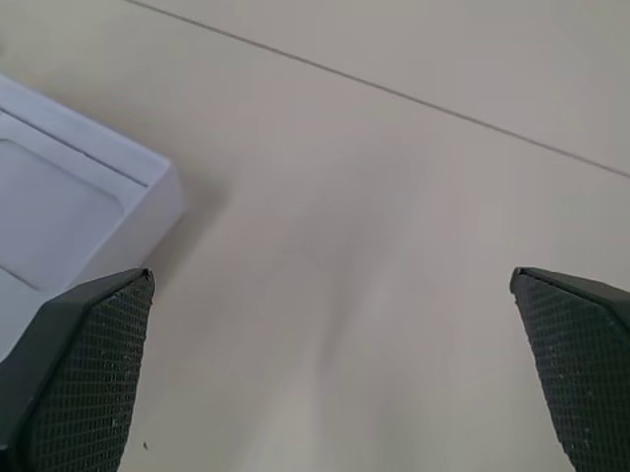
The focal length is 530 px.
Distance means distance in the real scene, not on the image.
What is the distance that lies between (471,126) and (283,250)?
0.101 m

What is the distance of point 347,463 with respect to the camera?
0.501 ft

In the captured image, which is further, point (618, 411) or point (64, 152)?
point (64, 152)

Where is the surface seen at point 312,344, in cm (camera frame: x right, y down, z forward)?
(-0.1, 3.6, 17.2)

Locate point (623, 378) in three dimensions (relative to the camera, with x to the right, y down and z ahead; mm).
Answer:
(41, 19, 71)

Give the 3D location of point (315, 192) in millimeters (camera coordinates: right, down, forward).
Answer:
(0, -17, 205)

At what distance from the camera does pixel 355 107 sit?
233 millimetres

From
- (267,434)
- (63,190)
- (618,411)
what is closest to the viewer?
(618,411)

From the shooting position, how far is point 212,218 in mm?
196

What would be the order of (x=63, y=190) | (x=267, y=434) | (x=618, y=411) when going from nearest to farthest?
1. (x=618, y=411)
2. (x=267, y=434)
3. (x=63, y=190)

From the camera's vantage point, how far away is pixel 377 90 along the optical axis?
23.9 cm

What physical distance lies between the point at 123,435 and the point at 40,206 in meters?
0.149

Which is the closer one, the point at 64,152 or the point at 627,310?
the point at 627,310

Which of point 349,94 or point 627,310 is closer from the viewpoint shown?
point 627,310

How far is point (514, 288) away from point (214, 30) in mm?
213

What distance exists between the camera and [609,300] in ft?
0.254

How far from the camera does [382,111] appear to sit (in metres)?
0.232

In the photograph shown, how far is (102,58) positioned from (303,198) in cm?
12.6

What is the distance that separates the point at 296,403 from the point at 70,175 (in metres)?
0.129

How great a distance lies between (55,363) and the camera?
0.062 m

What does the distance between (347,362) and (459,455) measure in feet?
0.139

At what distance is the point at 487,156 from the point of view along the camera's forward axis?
0.720 ft

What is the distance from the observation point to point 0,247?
18.9cm
